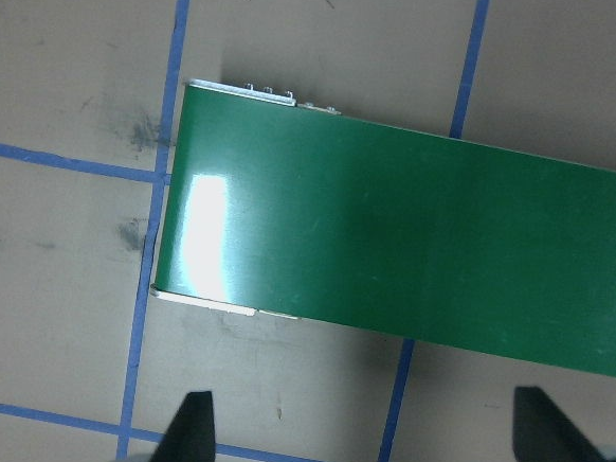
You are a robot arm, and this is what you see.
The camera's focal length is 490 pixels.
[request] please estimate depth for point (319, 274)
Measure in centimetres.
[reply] Roughly 36.1 cm.
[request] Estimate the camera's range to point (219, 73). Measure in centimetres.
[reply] Roughly 41.0 cm.
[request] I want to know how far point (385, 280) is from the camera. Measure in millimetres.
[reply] Roughly 359 mm.
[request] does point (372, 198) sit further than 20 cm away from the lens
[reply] Yes.
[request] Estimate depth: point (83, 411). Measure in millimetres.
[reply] Roughly 460 mm.
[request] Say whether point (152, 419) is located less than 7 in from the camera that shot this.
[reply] No.
